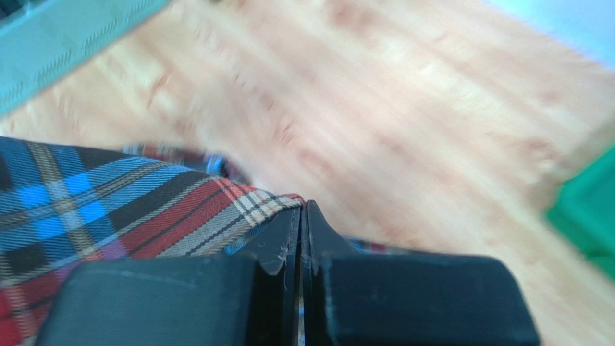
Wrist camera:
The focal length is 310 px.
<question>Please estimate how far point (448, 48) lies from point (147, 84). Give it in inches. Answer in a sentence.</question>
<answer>The real-world distance between point (448, 48) and point (147, 84) is approximately 16.9 in.</answer>
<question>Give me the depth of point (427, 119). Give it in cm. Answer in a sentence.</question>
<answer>Seen from the camera, point (427, 119) lies at a depth of 38.1 cm.</answer>
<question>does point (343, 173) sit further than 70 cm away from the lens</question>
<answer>no</answer>
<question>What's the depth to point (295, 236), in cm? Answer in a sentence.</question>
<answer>The z-distance from the camera to point (295, 236) is 9.9 cm.</answer>
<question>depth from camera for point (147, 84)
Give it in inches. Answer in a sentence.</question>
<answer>Looking through the camera, point (147, 84) is about 17.8 in away.</answer>
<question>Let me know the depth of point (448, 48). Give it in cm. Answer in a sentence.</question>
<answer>In camera coordinates, point (448, 48) has a depth of 41.6 cm.</answer>
